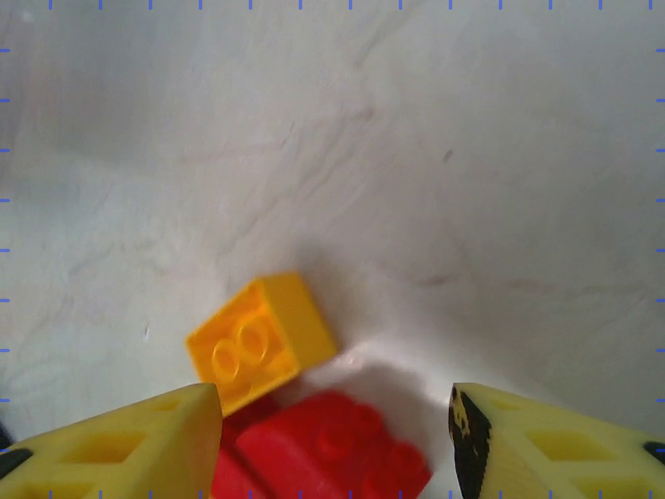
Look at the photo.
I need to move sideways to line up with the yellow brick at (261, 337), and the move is 2 cm to the left.
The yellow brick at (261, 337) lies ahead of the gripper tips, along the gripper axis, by 4 cm.
